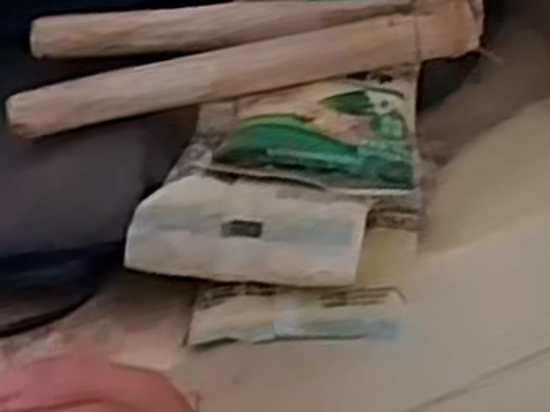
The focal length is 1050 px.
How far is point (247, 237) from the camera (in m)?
0.322
